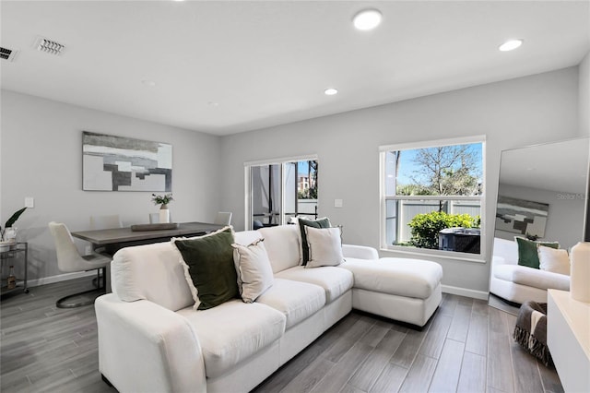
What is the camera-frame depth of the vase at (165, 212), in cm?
406.2
